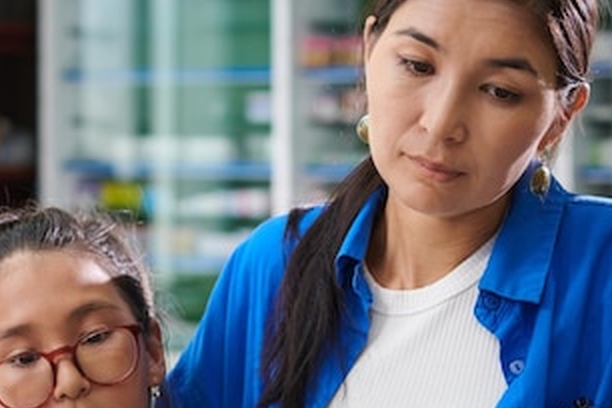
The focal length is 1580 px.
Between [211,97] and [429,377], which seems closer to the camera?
[429,377]

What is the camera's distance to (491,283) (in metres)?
1.68

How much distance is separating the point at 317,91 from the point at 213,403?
4.41 meters

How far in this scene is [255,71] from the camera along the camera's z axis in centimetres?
653

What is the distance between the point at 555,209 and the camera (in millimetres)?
1728

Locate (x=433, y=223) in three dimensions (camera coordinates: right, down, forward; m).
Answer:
(0.14, 0.02, 1.74)

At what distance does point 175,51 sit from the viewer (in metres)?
6.73

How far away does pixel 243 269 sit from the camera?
6.06 ft

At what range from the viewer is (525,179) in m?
1.76

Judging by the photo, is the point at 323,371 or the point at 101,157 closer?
the point at 323,371

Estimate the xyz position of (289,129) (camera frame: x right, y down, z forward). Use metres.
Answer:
(-0.07, -0.29, 6.08)

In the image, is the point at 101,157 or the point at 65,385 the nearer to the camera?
the point at 65,385

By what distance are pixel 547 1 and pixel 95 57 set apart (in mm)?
5198

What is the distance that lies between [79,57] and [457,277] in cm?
509

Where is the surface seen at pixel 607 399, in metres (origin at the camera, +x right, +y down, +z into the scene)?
(0.31, 0.20, 1.65)

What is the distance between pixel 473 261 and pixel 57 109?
16.1 ft

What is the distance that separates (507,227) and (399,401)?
0.73 ft

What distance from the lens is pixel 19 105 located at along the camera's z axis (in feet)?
25.5

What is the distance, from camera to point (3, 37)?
24.9 ft

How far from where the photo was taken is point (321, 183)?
20.2ft

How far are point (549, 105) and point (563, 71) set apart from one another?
4cm
